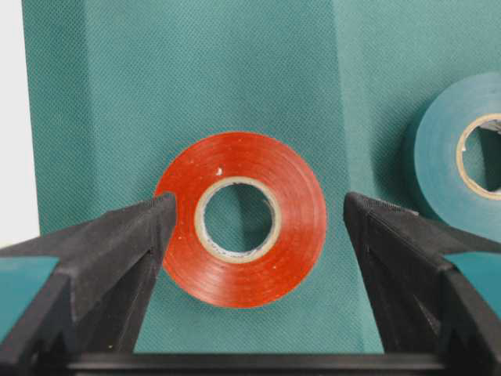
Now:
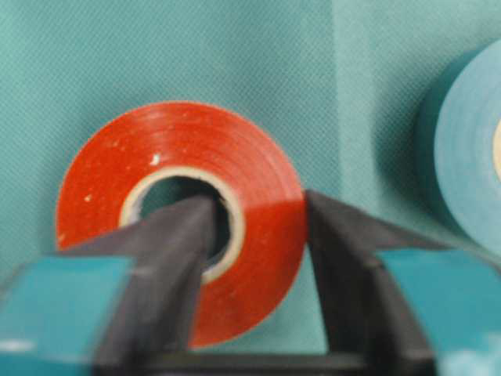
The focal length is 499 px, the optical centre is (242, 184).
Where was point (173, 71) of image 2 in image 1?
[228, 113]
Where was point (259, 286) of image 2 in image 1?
[294, 260]
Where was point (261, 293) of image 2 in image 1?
[296, 265]
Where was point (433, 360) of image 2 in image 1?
on the gripper
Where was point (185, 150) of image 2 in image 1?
[239, 165]
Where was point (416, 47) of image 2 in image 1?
[400, 91]
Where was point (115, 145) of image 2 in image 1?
[191, 162]
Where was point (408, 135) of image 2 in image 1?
[397, 153]
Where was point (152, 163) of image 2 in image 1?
[217, 174]
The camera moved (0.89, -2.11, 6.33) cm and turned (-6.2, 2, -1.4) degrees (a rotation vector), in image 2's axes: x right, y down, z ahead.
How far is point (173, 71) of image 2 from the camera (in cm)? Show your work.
Match in image 1: (228, 113)
Lens distortion: small
Corrected for the turn = (228, 113) rotated by (6.2, -2, 1.4) degrees = (212, 56)
Parallax in x = 212 - 173 = 39 px
Pixels from centre = 212 - 242 = -30 px
Depth = (focal length * move right - pixels from centre * move ahead) / parallax = (499 * 0.89 - (-30) * 6.33) / 39 = (444.11 - (-189.9)) / 39 = 634.01 / 39 = 16.3 cm
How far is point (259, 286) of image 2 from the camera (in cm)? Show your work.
Match in image 1: (294, 260)
Lens distortion: small
Corrected for the turn = (294, 260) rotated by (6.2, -2, 1.4) degrees = (275, 206)
Parallax in y = 206 - 286 = -80 px
Pixels from centre = 206 - 184 = 22 px
Depth = (focal length * move down - pixels from centre * move ahead) / parallax = (499 * (-2.11) - 22 * 6.33) / (-80) = (-1052.89 - 139.26) / (-80) = -1192.15 / (-80) = 14.9 cm
